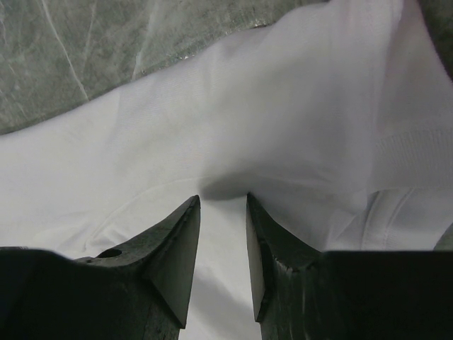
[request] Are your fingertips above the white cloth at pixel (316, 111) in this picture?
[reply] No.
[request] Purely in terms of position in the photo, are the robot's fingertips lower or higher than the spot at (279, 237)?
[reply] The robot's fingertips are higher in the photo.
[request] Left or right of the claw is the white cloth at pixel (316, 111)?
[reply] My answer: right.
